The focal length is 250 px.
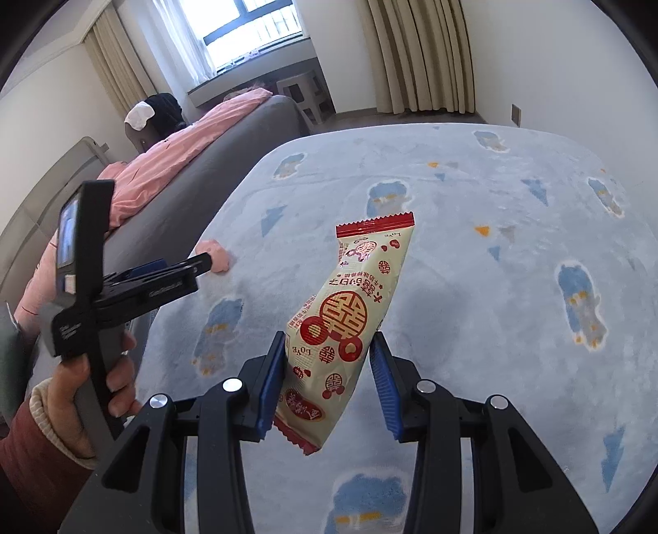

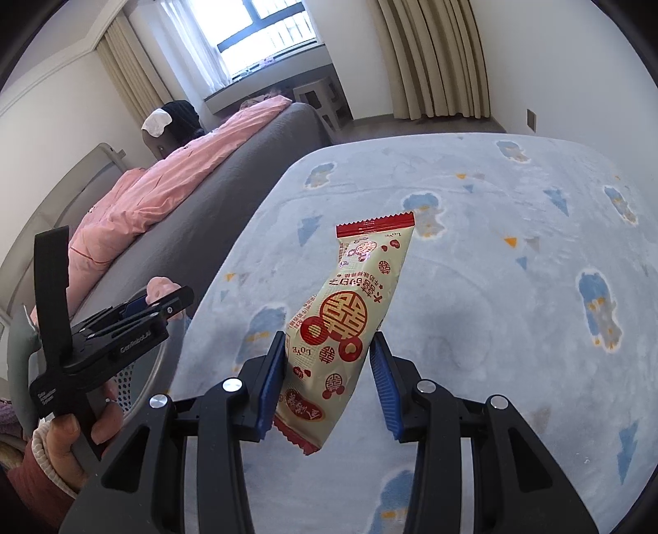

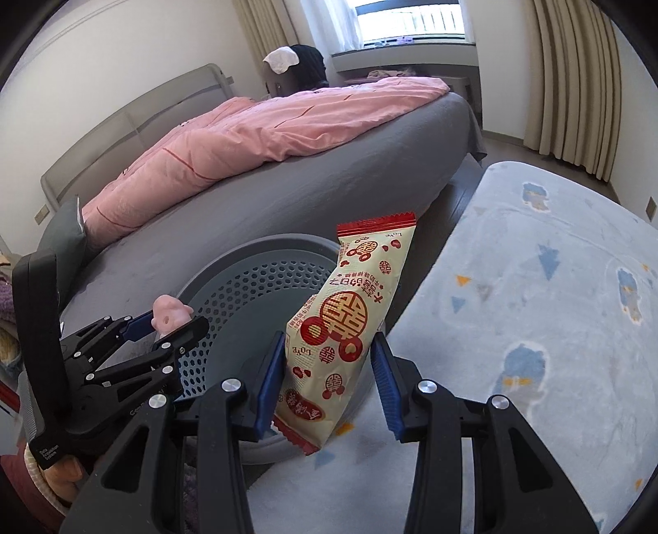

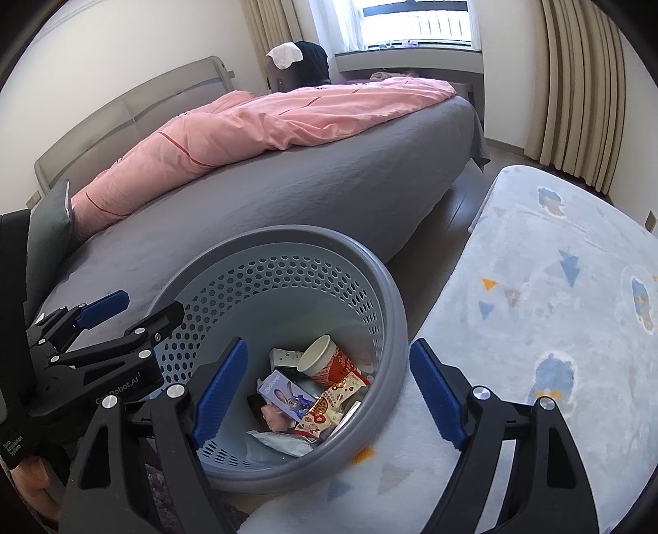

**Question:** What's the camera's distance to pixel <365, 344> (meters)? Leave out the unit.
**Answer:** 0.306

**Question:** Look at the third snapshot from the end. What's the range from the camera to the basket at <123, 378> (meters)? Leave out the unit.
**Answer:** 0.341

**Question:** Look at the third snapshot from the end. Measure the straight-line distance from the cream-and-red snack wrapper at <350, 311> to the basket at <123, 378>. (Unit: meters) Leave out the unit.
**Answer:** 0.511

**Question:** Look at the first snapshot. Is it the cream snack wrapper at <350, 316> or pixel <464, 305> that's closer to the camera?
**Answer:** cream snack wrapper at <350, 316>

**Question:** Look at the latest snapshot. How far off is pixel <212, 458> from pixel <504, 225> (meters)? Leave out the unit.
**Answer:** 0.380

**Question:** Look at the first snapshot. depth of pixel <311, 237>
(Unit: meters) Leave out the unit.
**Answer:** 0.269

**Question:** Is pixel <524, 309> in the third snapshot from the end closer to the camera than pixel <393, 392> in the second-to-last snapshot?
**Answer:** No

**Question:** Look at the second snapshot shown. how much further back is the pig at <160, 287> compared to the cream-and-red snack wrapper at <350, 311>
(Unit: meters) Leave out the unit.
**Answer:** 0.091

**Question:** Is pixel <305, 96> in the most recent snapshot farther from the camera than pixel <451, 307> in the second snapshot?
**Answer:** Yes

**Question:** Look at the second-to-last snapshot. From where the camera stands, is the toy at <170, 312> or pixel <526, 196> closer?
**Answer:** toy at <170, 312>

